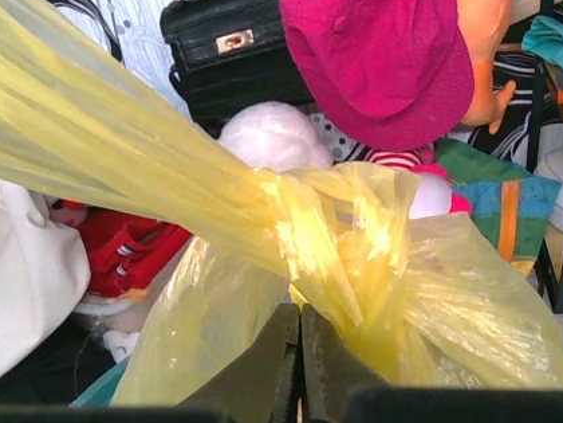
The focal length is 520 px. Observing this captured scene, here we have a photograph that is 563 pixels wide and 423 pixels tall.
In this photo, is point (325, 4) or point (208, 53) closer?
point (325, 4)

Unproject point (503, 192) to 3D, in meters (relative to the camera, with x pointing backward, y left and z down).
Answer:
(-0.592, -0.255, -0.021)

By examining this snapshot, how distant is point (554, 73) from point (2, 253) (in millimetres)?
608

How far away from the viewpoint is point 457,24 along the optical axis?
501 mm

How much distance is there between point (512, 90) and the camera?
630mm

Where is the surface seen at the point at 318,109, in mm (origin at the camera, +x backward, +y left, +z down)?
(-701, -49, -134)

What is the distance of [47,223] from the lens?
54.0 cm

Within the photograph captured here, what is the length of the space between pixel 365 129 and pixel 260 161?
12.6 centimetres

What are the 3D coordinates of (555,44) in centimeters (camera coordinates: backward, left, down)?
(-50.4, -26.6, -16.1)

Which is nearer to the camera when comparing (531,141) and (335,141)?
(531,141)

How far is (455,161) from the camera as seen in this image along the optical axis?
0.644 m

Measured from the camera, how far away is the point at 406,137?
1.925 feet

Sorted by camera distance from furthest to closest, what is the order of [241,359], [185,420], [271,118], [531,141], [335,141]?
[335,141], [531,141], [271,118], [241,359], [185,420]

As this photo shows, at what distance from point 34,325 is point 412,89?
0.449m

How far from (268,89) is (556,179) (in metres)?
0.350

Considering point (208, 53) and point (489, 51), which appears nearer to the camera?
point (489, 51)

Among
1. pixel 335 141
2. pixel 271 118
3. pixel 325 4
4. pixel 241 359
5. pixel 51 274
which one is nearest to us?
pixel 241 359

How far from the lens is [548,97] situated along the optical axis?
61.2cm

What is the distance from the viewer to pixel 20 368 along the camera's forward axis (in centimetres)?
54.0

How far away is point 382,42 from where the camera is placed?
0.493m

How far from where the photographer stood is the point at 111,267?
0.568m

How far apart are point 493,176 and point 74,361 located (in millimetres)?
518

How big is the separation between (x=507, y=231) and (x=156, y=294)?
15.67 inches
